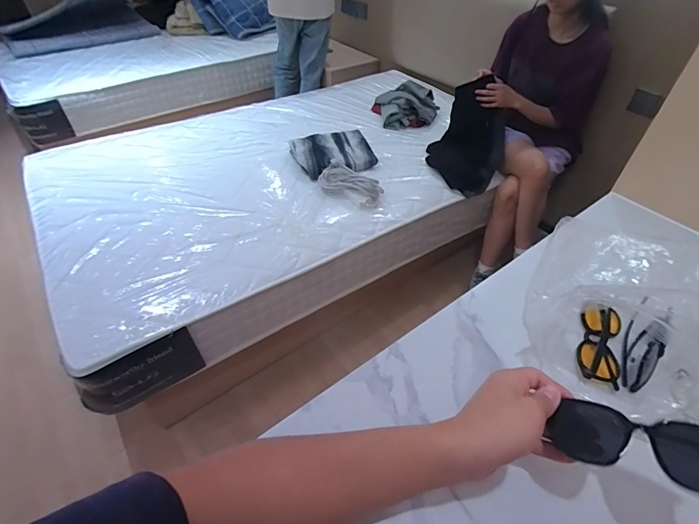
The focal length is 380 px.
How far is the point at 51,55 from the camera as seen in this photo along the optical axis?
7.014 ft

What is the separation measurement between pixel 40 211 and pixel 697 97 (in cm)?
176.5

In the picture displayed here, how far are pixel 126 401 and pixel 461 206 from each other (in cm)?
131.4

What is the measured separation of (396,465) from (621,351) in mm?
362

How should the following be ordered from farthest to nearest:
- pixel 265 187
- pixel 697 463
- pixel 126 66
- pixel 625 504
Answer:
pixel 126 66
pixel 265 187
pixel 625 504
pixel 697 463

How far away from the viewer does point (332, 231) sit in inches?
51.46

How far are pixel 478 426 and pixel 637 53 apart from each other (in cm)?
204.2

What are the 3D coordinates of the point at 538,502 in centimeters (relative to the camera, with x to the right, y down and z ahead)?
(18.2, 23.2, 36.8)

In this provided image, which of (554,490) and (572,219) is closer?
(554,490)

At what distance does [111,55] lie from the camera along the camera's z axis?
2290 mm

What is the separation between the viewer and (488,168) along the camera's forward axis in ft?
5.148

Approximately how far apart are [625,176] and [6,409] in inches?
82.66

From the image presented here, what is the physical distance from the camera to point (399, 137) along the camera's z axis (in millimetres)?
1768

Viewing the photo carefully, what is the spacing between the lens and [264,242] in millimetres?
1259

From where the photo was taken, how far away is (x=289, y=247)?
3.972 feet

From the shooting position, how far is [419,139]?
5.783ft

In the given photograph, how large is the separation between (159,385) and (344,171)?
911mm

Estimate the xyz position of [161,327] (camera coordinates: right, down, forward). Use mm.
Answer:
(-500, 173, 1013)

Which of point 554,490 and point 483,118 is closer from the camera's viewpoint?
point 554,490

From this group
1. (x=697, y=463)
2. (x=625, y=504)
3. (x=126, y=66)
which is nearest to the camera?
(x=697, y=463)

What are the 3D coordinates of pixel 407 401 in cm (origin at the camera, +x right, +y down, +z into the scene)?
(6.7, 16.0, 43.8)

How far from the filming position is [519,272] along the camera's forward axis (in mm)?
589

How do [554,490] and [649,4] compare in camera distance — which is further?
[649,4]
